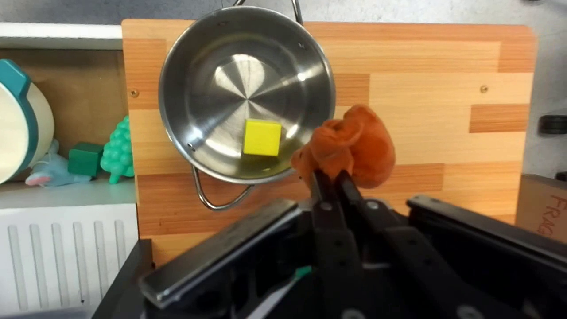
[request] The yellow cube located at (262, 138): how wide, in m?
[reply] Approximately 0.032 m.
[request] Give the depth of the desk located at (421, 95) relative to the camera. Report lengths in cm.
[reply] Its depth is about 32.2 cm.
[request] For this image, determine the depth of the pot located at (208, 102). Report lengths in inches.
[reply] Its depth is about 11.7 in.
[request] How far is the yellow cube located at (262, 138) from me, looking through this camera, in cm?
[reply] Looks like 28.2 cm.
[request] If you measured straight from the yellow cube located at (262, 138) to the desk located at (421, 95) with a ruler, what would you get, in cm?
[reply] I get 16.7 cm.
